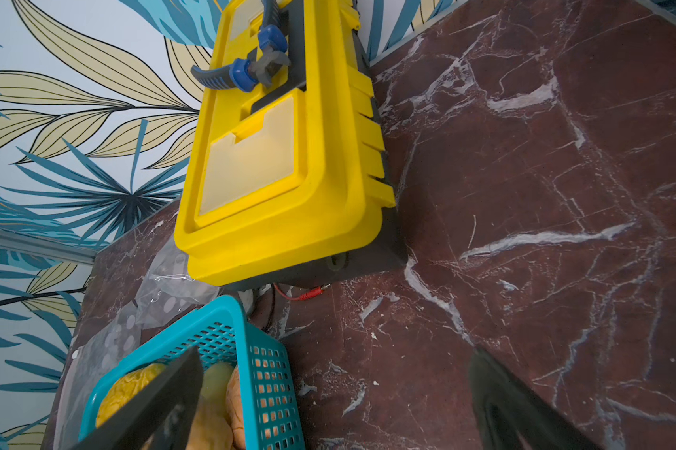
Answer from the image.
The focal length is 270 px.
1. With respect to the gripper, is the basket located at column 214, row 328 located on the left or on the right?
My answer: left.
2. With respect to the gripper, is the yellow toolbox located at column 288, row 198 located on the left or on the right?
My answer: left.
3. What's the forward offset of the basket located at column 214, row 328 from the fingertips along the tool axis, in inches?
Estimated 5.7 inches.
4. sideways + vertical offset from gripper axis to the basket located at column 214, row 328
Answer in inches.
Move the gripper 5.2 inches left and 6.0 inches down.
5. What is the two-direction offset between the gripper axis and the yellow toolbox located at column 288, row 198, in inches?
You'd move 1.1 inches left and 0.8 inches up.
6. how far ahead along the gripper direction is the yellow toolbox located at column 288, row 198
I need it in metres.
0.086 metres more.
